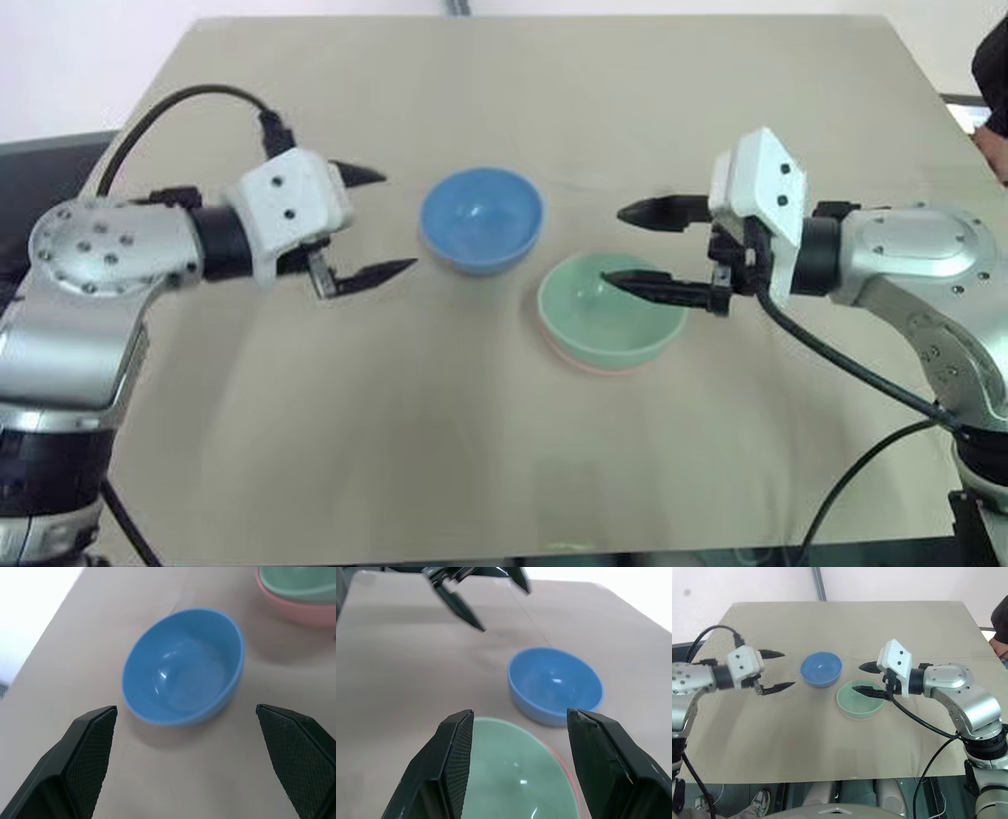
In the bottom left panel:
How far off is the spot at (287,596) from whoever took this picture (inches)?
6.9 in
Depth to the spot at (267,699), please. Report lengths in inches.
7.9 in
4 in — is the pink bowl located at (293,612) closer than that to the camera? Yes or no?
no
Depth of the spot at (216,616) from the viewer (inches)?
8.3 in
